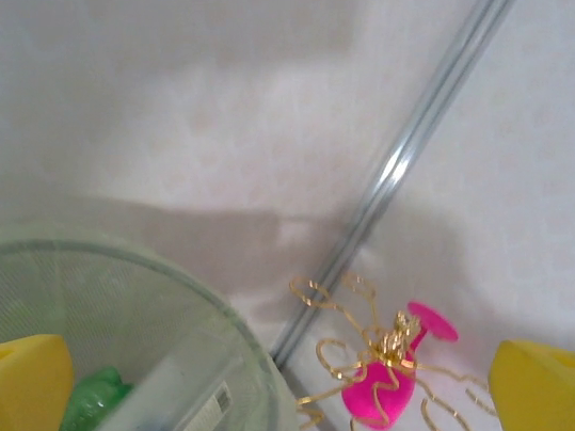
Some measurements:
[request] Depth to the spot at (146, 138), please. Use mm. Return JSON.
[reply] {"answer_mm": 421}
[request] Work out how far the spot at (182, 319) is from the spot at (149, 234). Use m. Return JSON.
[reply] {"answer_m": 0.135}
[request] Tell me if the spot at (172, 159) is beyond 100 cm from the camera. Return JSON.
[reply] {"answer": false}
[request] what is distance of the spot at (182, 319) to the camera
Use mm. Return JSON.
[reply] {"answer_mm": 403}
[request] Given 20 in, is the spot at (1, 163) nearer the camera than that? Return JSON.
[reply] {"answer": true}
